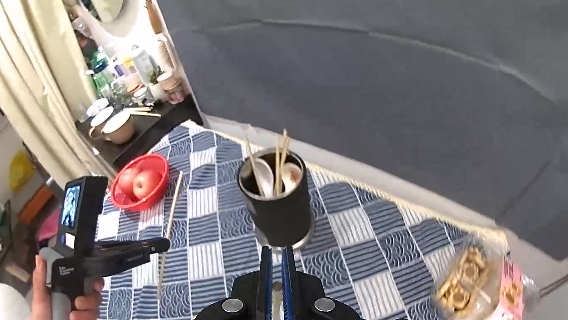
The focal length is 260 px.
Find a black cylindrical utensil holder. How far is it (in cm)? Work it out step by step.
Position in the image: (282, 219)
Edge pixels: (248, 208), (309, 197)
Apparent size = √((309 − 248)² + (208 − 197)²) = 62 px
True size ≈ 9.7 cm
Depth = focal length × true size / apparent size = 260 × 9.7 / 62 = 40.7 cm
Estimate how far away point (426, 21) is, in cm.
25.4
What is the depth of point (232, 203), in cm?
57.0
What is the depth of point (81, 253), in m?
0.196
